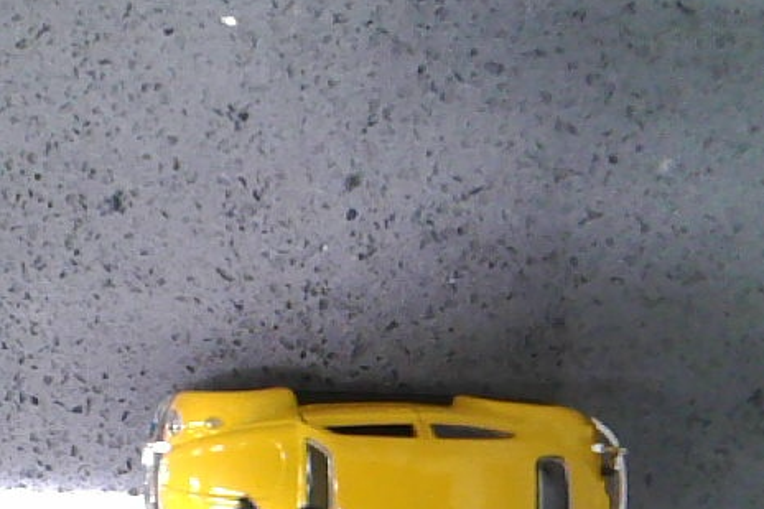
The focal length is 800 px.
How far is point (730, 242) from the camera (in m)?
0.20
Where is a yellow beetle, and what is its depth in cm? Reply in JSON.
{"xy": [465, 498], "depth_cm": 16.7}
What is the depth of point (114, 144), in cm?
20.5
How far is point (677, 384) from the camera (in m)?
0.20
